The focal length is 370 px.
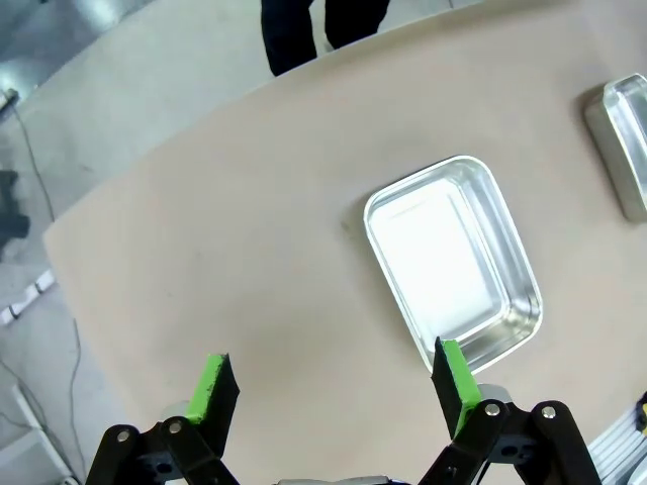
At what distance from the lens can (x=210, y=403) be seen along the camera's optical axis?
10.8cm

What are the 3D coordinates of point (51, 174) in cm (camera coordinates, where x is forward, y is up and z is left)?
(124.5, 31.6, 116.7)

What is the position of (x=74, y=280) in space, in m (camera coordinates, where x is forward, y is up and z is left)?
(0.350, -0.037, 0.284)

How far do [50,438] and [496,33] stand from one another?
2137mm

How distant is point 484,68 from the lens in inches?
14.25

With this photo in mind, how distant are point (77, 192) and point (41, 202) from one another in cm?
21.3

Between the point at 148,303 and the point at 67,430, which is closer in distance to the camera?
the point at 148,303

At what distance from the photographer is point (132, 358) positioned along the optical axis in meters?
0.350

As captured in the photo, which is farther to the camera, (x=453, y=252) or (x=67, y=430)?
(x=67, y=430)

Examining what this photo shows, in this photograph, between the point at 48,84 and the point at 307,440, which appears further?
the point at 48,84

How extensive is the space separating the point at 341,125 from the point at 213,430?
0.316 metres

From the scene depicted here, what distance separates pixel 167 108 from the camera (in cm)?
126.5

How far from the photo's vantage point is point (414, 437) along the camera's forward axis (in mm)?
356

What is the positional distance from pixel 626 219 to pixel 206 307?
0.525 meters

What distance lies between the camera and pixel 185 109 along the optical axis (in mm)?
1269

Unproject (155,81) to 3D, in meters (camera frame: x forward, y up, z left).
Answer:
(1.263, 0.669, 0.676)

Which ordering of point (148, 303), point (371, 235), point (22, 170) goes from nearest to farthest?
point (371, 235), point (148, 303), point (22, 170)

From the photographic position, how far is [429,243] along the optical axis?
0.357 meters

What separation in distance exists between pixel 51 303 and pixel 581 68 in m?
1.822

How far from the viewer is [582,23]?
0.366 metres

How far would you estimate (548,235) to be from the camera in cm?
36.2

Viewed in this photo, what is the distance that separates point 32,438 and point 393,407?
1.916 metres

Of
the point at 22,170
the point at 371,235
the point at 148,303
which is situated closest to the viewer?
the point at 371,235
